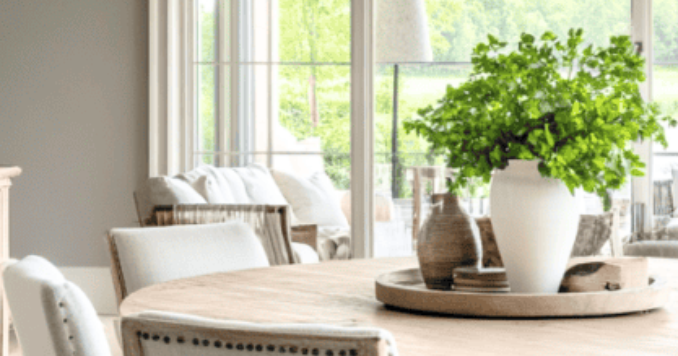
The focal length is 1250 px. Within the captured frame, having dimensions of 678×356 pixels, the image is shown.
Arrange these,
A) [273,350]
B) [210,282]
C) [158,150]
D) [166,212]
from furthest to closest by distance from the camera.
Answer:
[158,150] > [166,212] > [210,282] > [273,350]

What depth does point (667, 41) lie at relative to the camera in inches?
256

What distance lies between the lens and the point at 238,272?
3220 millimetres

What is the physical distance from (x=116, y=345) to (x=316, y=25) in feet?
6.55

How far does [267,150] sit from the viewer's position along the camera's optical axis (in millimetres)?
6958

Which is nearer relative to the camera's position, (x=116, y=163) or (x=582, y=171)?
(x=582, y=171)

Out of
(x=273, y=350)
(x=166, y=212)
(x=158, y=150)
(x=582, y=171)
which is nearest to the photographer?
(x=273, y=350)

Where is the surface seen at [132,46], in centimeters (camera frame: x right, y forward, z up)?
(-110, 684, 71)

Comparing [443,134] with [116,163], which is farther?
[116,163]

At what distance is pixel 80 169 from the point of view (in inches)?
271

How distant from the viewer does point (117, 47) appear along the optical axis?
6.85 meters

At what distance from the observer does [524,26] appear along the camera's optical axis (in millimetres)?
7272

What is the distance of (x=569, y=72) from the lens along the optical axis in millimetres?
2605

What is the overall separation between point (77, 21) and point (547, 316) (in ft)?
15.9

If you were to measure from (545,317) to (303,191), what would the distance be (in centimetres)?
424

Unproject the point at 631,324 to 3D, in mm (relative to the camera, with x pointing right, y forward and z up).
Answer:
(569, 2405, -285)

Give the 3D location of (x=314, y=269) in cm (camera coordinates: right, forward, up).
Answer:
(-6, 333, -24)

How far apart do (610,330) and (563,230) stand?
347mm

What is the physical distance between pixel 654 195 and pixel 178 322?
503 centimetres

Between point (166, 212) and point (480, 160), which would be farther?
point (166, 212)

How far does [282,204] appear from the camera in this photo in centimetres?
595

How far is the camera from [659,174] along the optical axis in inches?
257

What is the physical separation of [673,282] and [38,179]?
462cm
